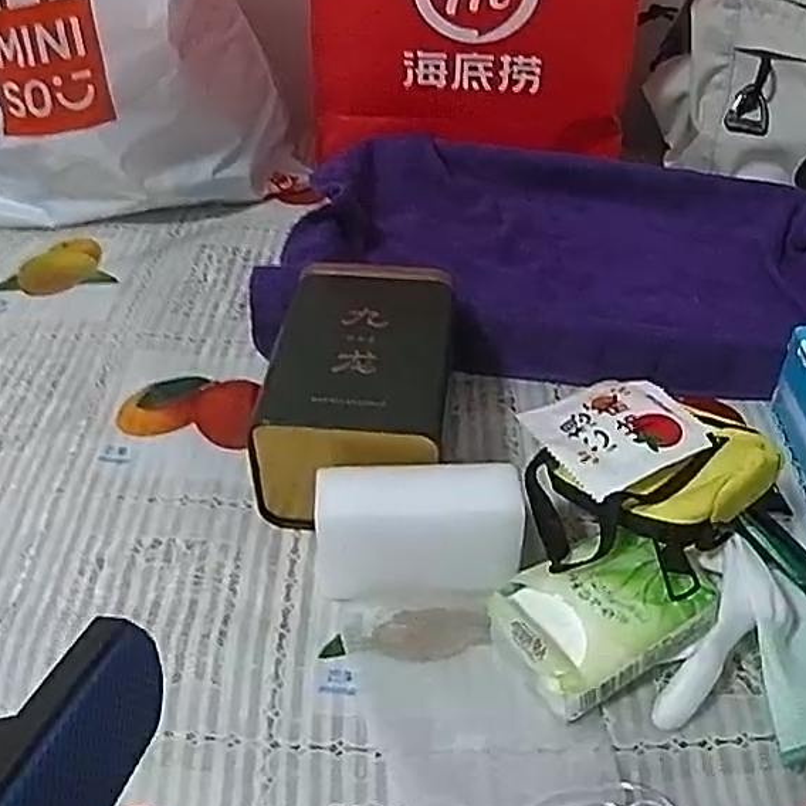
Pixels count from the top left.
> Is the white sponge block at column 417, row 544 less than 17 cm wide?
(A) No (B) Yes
B
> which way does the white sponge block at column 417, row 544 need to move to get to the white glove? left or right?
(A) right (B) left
A
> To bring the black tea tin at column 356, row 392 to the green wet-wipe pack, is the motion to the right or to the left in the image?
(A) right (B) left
A
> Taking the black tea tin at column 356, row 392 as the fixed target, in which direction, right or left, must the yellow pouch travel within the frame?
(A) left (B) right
A
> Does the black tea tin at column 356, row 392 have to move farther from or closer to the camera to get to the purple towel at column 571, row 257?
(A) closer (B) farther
B
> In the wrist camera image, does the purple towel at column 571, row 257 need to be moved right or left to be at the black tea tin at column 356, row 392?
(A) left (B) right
A
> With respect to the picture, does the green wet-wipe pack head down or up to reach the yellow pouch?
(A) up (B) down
A
